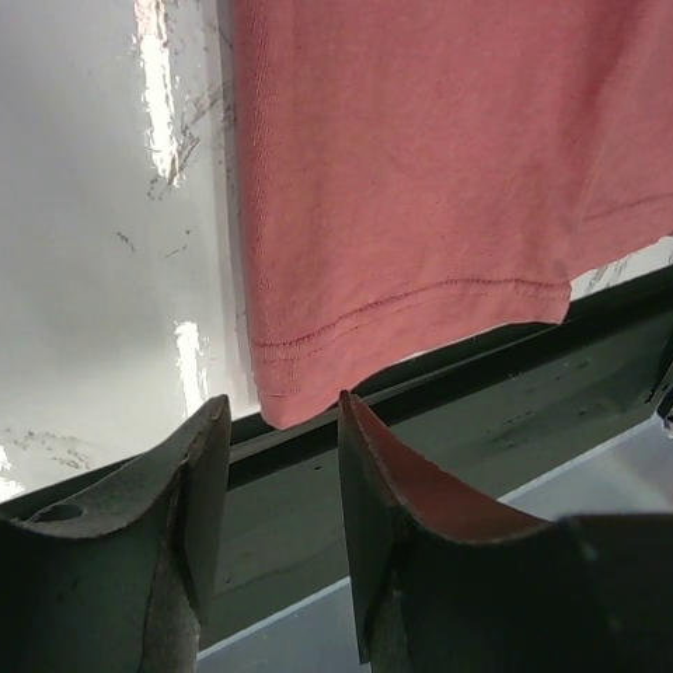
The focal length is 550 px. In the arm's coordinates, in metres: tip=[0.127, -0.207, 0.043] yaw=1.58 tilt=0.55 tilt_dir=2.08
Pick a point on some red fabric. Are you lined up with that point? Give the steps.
Red fabric: at (449, 157)
Going straight down, the gripper lands at: (226, 338)
Error right in the picture ~ 0.073 m
Error up in the picture ~ 0.048 m
Picture right, in the arm's axes = (cos(yaw), sin(yaw)) = (cos(1.58), sin(1.58)) = (-0.009, 1.000)
Picture up, in the arm's axes = (-sin(yaw), cos(yaw)) = (-1.000, -0.009)
Move = error right * picture right + error up * picture up = 0.073 * (-0.009, 1.000) + 0.048 * (-1.000, -0.009) = (-0.049, 0.073) m
New position = tip + move = (0.127, -0.207) + (-0.049, 0.073) = (0.078, -0.134) m
Length of the move = sqrt((-0.049)**2 + 0.073**2) = 0.088 m
Lined up (within 0.02 m)? 0.088 >= 0.02, so no
